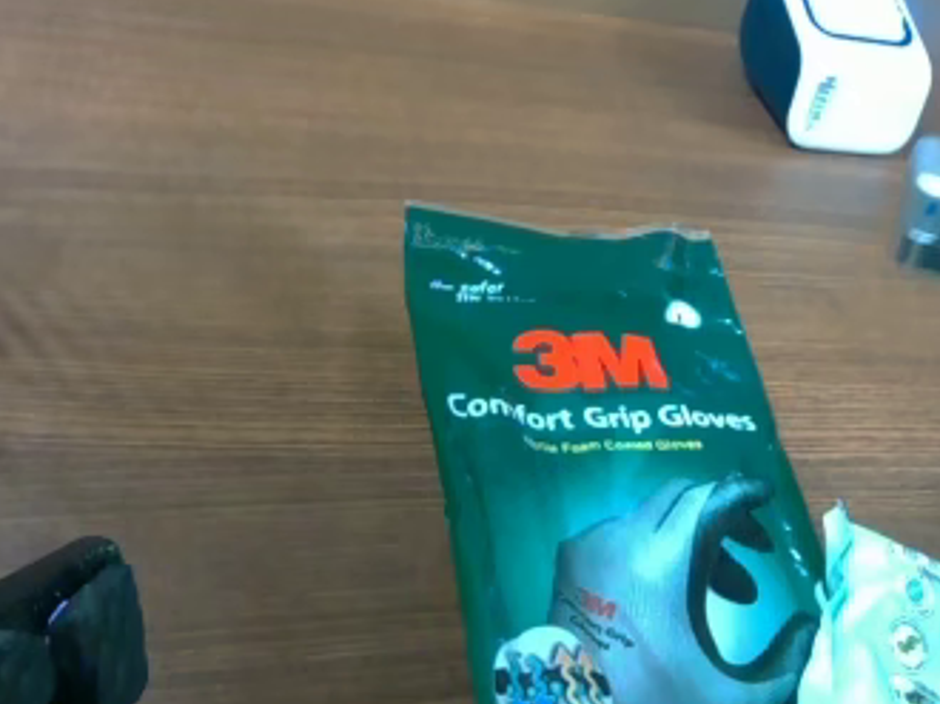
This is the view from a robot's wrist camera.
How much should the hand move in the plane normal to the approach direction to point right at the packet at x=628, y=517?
0.6 in to the right and 4.9 in down
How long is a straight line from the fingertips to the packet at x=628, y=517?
About 7.7 in
